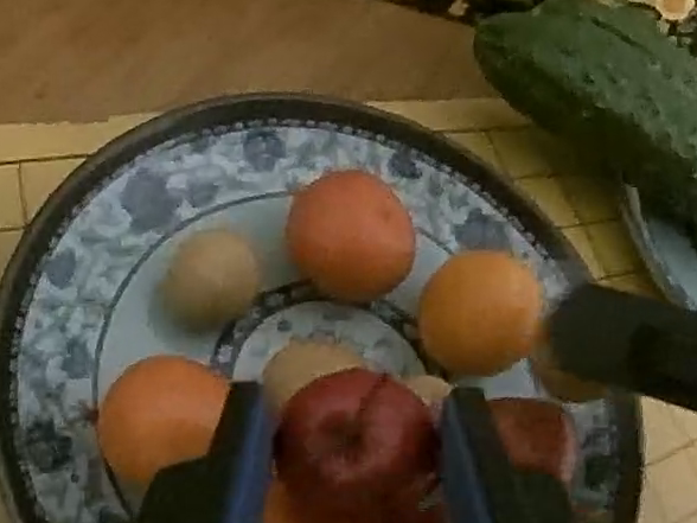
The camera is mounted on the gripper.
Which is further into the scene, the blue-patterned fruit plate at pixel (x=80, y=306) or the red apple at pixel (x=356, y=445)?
blue-patterned fruit plate
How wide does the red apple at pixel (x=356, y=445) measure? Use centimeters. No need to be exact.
3
